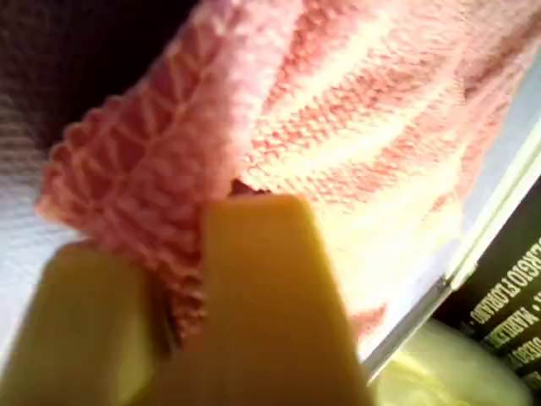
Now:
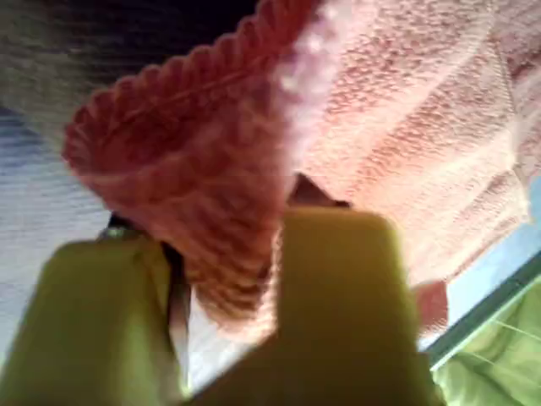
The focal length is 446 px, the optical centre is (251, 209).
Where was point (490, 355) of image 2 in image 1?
out of view
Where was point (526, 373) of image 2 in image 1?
out of view
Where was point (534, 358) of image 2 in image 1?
out of view
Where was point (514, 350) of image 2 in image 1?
out of view
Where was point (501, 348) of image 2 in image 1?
out of view
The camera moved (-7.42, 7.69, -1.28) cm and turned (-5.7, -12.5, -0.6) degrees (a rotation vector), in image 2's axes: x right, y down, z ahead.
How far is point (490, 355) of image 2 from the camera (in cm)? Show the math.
Same point in image 1: out of view, so can't triangulate
Depth by eye ≈ 81.5 cm
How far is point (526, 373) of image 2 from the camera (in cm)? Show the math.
Same point in image 1: out of view, so can't triangulate
Depth by eye ≈ 78.7 cm
